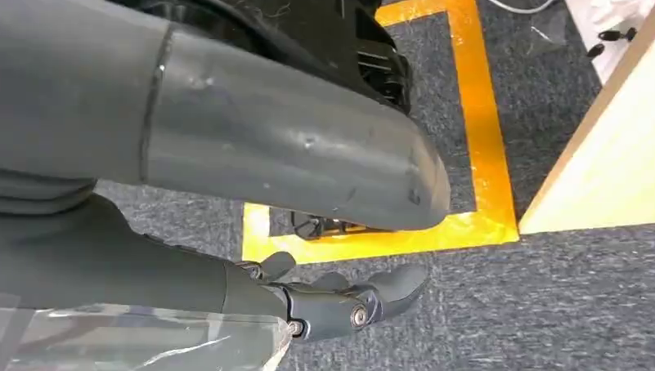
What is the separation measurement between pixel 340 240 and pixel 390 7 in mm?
620

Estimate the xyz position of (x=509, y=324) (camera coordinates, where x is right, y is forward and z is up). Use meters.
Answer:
(0.304, 0.581, -0.232)

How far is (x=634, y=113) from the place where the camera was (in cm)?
25.4

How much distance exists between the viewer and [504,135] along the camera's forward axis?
2.275 feet

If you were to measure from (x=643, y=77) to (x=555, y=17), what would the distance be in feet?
2.215

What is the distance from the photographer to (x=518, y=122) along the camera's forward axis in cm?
69.4

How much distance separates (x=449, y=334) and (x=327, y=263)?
0.856 feet

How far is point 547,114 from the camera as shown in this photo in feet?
2.229

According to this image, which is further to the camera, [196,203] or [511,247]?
[196,203]

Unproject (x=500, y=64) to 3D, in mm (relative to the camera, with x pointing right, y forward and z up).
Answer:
(373, 750, 260)

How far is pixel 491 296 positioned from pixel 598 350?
16.4 cm

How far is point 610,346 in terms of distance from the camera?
52.7 cm

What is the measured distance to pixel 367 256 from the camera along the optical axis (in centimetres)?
70.1

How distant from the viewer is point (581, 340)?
0.541 meters

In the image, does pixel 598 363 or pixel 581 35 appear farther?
pixel 581 35

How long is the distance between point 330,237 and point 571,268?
17.05 inches

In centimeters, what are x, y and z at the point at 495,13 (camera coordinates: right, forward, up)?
(38.7, 79.8, 39.6)

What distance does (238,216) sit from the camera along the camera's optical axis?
0.836 metres

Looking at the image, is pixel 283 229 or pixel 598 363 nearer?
pixel 598 363

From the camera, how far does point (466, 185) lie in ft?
2.247

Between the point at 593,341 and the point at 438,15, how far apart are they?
742 mm
